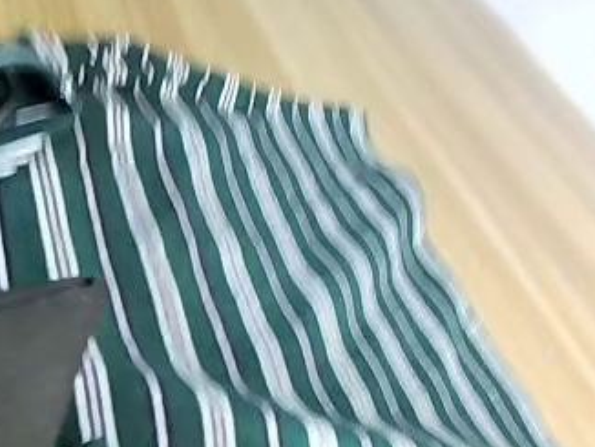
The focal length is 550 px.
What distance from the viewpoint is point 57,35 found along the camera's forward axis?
0.29 m

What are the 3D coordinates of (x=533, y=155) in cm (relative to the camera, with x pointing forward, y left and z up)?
(52.0, -22.5, 6.4)

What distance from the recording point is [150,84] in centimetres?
29.3

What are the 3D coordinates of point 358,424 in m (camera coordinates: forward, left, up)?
(0.213, -0.024, -0.079)

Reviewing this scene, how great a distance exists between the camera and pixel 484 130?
0.50 meters

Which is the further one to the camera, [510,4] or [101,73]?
[510,4]

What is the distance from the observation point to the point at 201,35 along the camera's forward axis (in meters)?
0.37

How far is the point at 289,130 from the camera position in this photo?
13.40 inches

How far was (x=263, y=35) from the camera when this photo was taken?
40.7 cm

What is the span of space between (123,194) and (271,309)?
0.258 ft

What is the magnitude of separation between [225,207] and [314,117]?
0.12 metres

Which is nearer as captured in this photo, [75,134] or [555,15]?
[75,134]

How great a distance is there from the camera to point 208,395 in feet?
0.63

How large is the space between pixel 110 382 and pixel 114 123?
0.425ft

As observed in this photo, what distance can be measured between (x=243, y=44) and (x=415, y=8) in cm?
29.3

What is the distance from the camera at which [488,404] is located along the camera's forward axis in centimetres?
26.6

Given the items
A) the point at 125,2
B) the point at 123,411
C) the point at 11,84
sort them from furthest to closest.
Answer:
the point at 125,2, the point at 11,84, the point at 123,411
